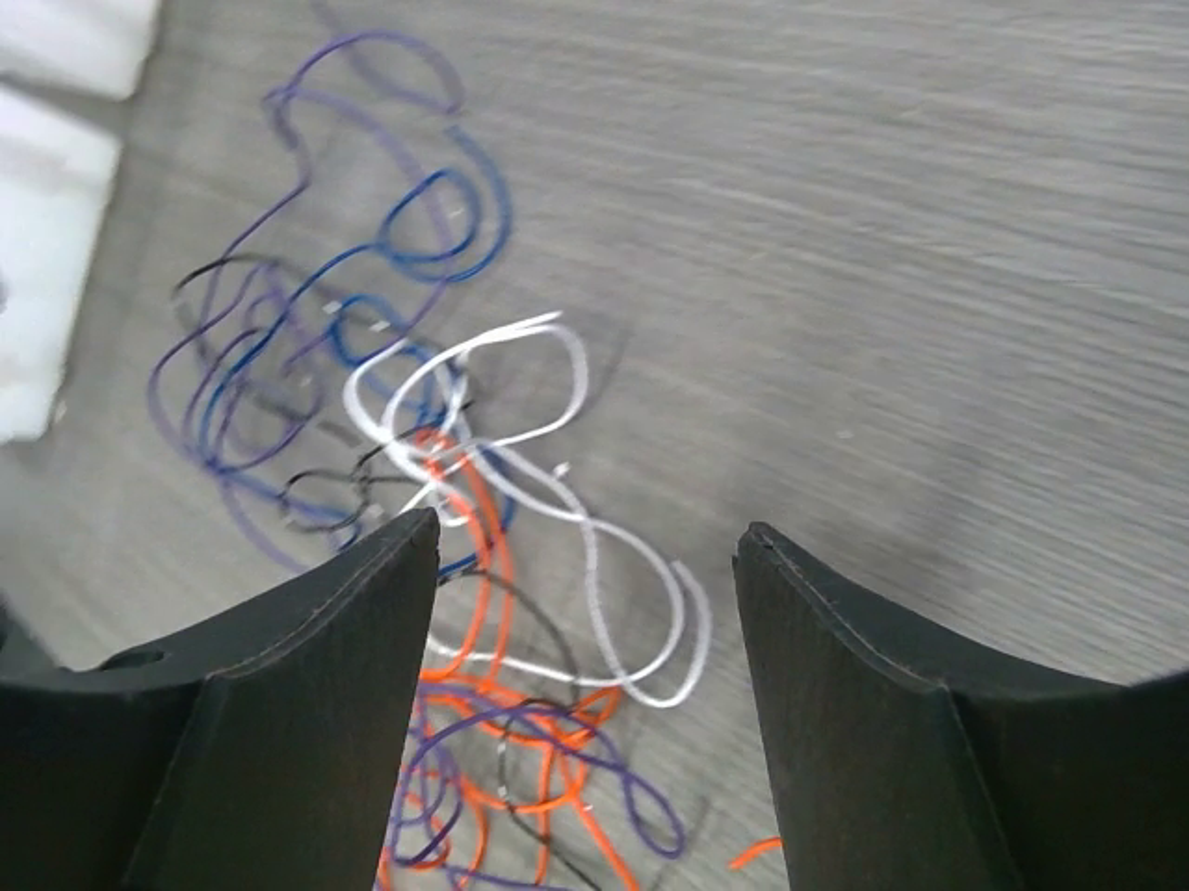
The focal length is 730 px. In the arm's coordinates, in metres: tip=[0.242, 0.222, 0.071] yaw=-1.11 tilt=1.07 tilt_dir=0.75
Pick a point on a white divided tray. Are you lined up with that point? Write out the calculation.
White divided tray: pixel (60, 162)
Where the gripper would land if lowered vertically: (682, 533)
Offset right in the image ≈ -0.272 m
Offset up in the image ≈ 0.158 m
Image right, in the arm's axes = (cos(yaw), sin(yaw)) = (cos(-1.11), sin(-1.11)) = (0.445, -0.896)
Image up, in the arm's axes = (-sin(yaw), cos(yaw)) = (0.896, 0.445)
Move = offset right × image right + offset up × image up = -0.272 × (0.445, -0.896) + 0.158 × (0.896, 0.445) = (0.021, 0.314) m
Target = tip + move = (0.242, 0.222) + (0.021, 0.314) = (0.263, 0.536) m
Distance to move = √(0.021² + 0.314²) = 0.315 m
Lined up (within 0.02 m)? 0.315 ≥ 0.02, so no
